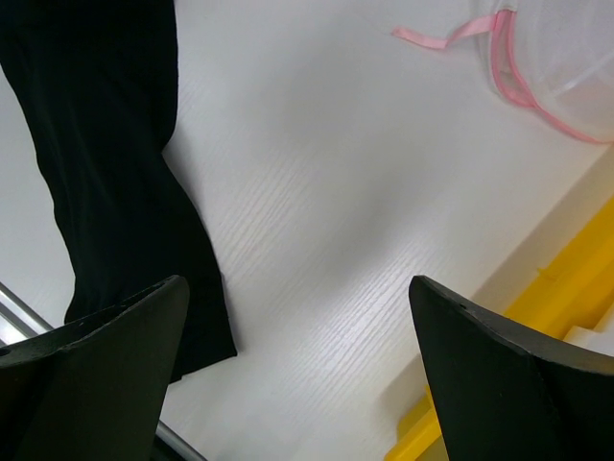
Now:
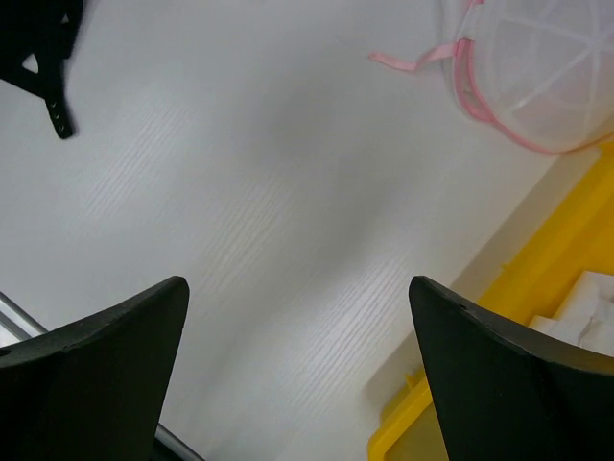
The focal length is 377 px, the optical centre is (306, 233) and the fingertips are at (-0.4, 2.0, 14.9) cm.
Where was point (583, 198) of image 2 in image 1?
out of view
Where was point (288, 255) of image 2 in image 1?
[301, 251]
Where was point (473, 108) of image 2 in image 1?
[511, 91]
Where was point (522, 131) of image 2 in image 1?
[567, 117]
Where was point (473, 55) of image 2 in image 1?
[514, 29]
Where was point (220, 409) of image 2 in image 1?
[228, 411]
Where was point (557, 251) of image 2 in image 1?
[607, 258]
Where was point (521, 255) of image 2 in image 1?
[560, 259]
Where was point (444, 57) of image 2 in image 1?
[480, 32]
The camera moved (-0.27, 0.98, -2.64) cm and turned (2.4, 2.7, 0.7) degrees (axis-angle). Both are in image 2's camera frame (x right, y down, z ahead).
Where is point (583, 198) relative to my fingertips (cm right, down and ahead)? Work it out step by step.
Same point in image 1: out of view, so can't triangulate
Estimated depth ≈ 27.2 cm
Right of the camera ≈ 20.3 cm
Down from the camera ≈ -2.6 cm
From the fingertips = (right, down, depth) - fingertips = (20.3, -2.6, 27.2) - (-0.4, 2.0, 14.9) = (20.7, -4.6, 12.3) cm
Between the fingers? no
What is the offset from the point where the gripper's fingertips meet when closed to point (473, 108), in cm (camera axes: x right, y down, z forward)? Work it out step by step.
Same point in image 1: (511, 91)
Lens distortion: small, but the shift is too small to rely on once the turn is undone
Estimated depth ≈ 30.5 cm
Right of the camera ≈ 13.6 cm
Down from the camera ≈ -10.3 cm
From the fingertips = (right, down, depth) - fingertips = (13.6, -10.3, 30.5) - (-0.4, 2.0, 14.9) = (14.0, -12.3, 15.6) cm
Between the fingers? no
